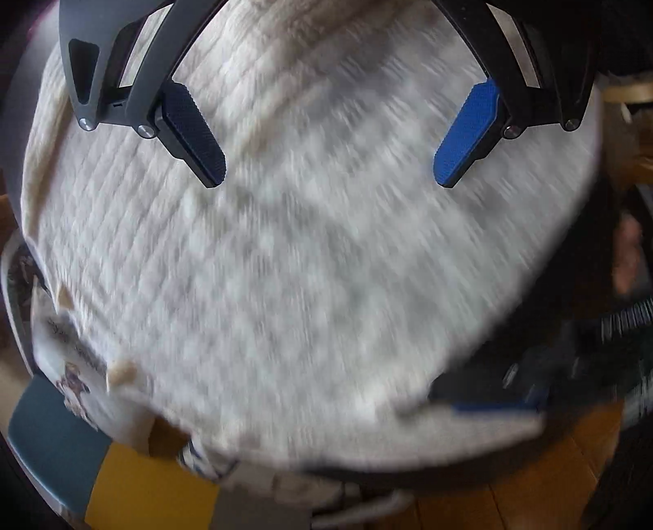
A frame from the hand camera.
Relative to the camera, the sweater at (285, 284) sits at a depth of 11.9 cm.
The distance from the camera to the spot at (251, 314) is 12.4 cm.
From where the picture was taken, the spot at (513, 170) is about 9.5 cm away.
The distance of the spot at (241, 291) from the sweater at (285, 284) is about 2.3 cm.
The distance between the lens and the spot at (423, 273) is 11.5 cm.
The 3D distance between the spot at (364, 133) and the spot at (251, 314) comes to 10.3 cm.
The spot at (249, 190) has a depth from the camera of 10.3 cm.
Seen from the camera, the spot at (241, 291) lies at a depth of 12.0 cm.
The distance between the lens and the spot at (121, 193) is 10.1 cm.
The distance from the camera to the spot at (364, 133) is 9.5 cm.
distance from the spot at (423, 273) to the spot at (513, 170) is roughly 7.1 cm
